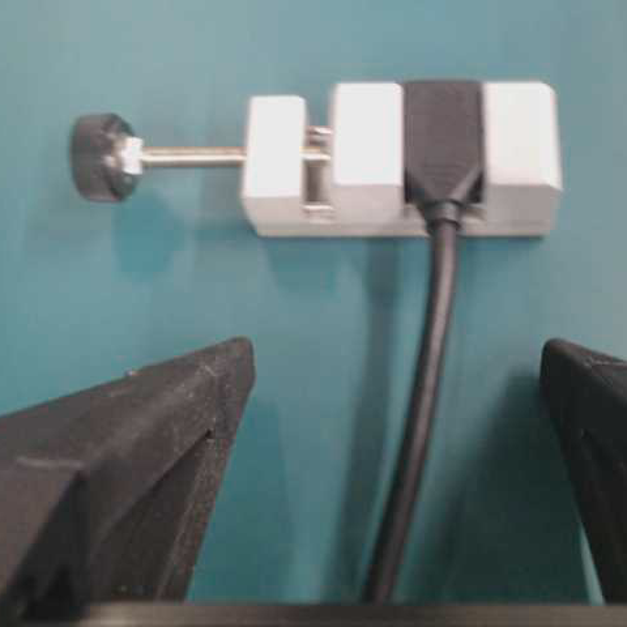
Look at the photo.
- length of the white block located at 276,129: 0.029 m.
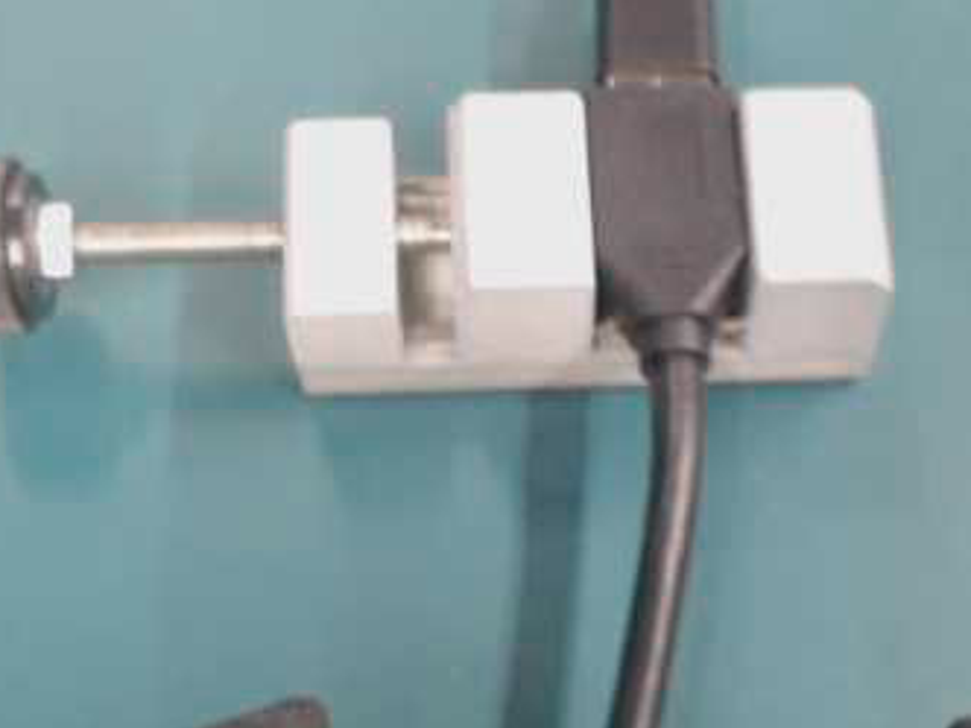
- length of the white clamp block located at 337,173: 0.028 m.
